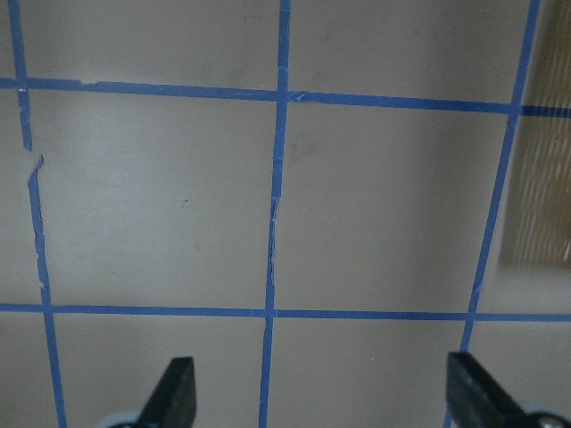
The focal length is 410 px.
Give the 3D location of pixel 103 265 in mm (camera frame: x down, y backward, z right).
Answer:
(55, -446, -197)

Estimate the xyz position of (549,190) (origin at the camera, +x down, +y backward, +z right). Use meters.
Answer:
(-0.026, -0.450, 0.285)

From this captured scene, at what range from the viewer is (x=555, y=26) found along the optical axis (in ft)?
1.31

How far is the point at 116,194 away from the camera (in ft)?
1.39

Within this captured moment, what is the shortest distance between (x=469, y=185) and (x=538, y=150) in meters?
0.08

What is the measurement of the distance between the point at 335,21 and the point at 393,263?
0.849 feet

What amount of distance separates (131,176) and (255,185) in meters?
0.12

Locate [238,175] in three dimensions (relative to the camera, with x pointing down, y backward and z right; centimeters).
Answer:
(-4.0, -42.6, -5.0)

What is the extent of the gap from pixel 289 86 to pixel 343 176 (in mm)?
105

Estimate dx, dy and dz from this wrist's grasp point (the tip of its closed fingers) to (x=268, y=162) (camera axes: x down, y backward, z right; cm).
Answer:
(-11.0, -26.4, -3.1)

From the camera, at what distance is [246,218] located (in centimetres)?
44.0

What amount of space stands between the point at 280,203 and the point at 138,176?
14.7cm

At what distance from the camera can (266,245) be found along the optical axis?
1.478ft

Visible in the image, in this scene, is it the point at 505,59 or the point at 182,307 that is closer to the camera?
the point at 505,59

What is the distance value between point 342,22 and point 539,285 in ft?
1.22

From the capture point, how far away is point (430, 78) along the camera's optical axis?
0.41 meters

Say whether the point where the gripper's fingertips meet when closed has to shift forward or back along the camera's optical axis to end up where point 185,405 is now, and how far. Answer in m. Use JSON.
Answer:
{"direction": "back", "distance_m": 0.029}

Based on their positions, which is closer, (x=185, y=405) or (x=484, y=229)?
(x=185, y=405)

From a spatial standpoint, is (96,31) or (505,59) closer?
(96,31)

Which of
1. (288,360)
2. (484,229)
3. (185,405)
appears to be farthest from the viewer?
(288,360)

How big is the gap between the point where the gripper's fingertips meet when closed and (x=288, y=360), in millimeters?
356

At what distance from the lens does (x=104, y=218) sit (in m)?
0.43

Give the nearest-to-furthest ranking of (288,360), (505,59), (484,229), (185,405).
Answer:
(185,405)
(505,59)
(484,229)
(288,360)

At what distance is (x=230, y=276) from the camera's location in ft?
1.51

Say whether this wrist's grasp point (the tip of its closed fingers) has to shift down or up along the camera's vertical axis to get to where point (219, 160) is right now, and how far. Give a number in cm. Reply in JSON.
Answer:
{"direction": "up", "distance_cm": 11.1}

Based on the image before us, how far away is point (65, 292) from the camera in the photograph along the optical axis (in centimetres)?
45.3

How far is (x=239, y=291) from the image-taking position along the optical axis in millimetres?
465
